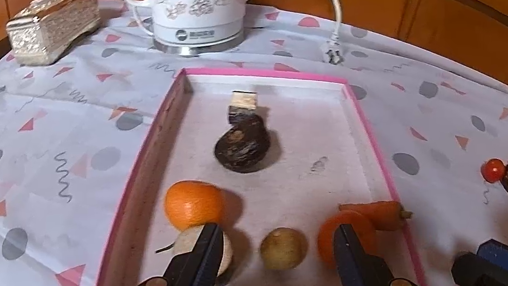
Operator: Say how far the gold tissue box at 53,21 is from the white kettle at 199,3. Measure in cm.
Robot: 26.5 centimeters
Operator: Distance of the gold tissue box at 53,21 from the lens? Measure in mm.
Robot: 333 millimeters
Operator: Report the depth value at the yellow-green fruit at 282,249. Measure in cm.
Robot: 16.4 centimeters
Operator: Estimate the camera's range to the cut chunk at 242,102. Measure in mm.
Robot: 259 millimeters
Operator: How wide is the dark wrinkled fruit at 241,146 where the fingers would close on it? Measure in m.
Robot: 0.045 meters
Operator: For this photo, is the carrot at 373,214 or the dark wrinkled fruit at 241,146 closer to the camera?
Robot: the carrot
